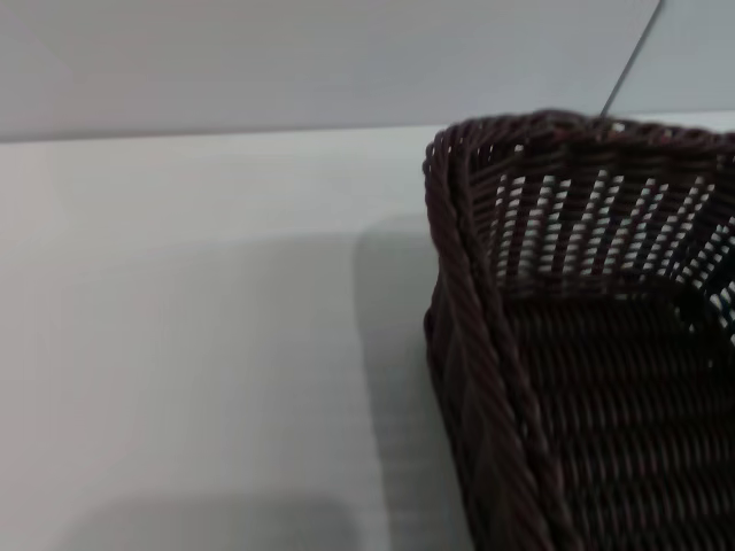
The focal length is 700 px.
Input: Please give distance of the surface at [608, 482] from the surface at [449, 88].
Output: Around 262 millimetres, point to point.
Input: How far from the camera would you say the surface at [608, 482] is?
Output: Estimated at 317 millimetres.
Input: Please tell me the depth of the surface at [157, 87] as seen from the camera.
Output: The surface at [157, 87] sits about 412 millimetres away.
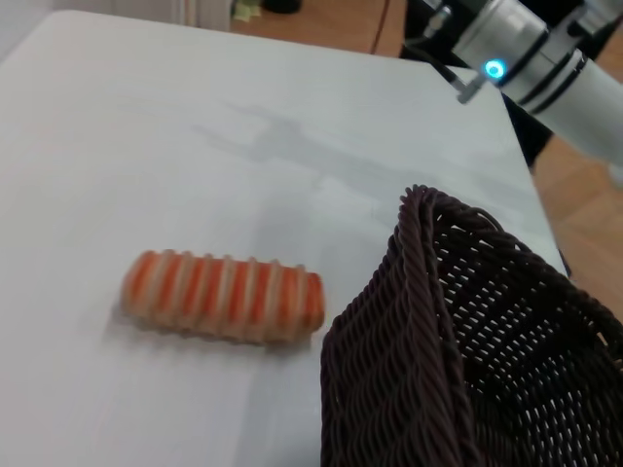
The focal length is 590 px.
Input: Please give distance of the surface at [292, 309] from the surface at [229, 319].
Output: Around 44 millimetres, point to point.
Input: How far from the camera would you say the surface at [611, 325] is?
Output: Estimated at 363 millimetres.
Input: Please tell me the depth of the surface at [70, 209] as seen from the camera.
Output: The surface at [70, 209] sits about 486 millimetres away.
